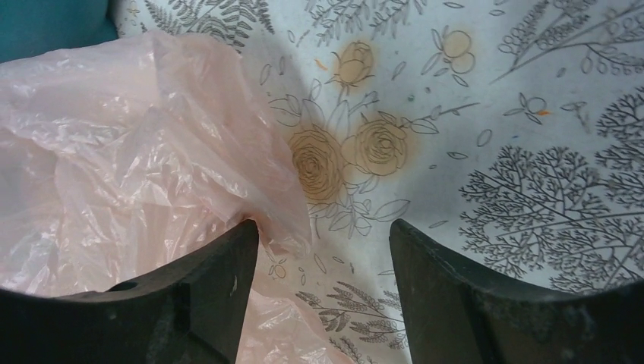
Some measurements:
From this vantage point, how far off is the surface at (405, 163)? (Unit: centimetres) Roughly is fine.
15 centimetres
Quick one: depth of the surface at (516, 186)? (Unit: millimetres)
125 millimetres
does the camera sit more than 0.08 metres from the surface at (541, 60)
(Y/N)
Y
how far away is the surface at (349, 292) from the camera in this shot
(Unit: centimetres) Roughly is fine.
18 centimetres
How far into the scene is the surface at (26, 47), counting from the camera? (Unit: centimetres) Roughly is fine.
20 centimetres
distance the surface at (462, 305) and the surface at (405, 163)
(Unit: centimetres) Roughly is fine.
9 centimetres
